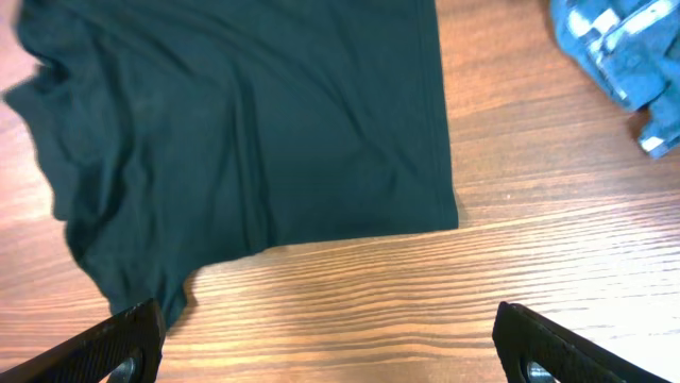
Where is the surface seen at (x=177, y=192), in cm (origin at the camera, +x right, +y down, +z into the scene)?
(-20.8, 0.2, 45.0)

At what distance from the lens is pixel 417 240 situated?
1.272ft

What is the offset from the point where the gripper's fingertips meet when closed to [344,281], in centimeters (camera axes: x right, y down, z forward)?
(1.0, 7.4, 31.9)

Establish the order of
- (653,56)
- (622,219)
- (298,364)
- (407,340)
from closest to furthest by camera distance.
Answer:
(653,56) < (622,219) < (407,340) < (298,364)

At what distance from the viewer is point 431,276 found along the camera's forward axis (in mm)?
389

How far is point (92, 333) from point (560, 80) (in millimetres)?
404

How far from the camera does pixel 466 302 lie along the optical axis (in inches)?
15.10

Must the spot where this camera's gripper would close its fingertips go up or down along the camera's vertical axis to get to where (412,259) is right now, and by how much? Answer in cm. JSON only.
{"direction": "down", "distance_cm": 4.3}

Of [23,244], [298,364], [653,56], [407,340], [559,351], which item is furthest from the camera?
[23,244]

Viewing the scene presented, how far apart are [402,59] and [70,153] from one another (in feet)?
1.54

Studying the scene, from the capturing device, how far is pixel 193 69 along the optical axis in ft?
1.39

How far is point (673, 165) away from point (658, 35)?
0.395ft

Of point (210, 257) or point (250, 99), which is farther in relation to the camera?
point (210, 257)

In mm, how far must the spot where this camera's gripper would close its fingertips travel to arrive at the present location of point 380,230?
304

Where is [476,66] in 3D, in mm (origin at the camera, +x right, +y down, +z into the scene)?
(144, -127, 352)

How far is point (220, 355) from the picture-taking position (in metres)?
0.47

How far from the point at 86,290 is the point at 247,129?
35.7cm

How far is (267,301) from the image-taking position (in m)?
0.44

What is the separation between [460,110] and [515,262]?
0.17 m

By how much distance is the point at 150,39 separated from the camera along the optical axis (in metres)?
0.43

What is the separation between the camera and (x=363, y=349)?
1.373ft

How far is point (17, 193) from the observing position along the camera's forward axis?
1.693 ft

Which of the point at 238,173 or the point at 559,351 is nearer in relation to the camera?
the point at 559,351

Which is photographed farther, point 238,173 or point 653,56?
point 238,173

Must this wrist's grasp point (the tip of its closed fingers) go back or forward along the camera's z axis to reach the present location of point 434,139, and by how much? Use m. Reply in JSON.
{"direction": "forward", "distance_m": 0.276}

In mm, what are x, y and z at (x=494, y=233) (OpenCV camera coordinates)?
(169, 46, 368)

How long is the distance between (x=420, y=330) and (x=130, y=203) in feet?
1.35
